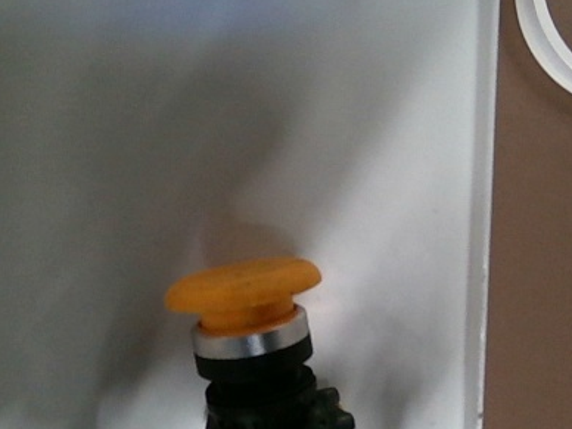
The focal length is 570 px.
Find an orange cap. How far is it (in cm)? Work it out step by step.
Position in the image: (238, 298)
Endpoints: (187, 312), (320, 279)
Apparent span = √((320 - 187)² + (312 - 279)²) = 137 px
Real span ≈ 3.3 cm
Depth = focal length × real span / apparent span = 570 × 3.3 / 137 = 13.7 cm
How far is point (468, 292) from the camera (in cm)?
16.9
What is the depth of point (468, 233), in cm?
16.7
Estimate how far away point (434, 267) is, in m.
0.17
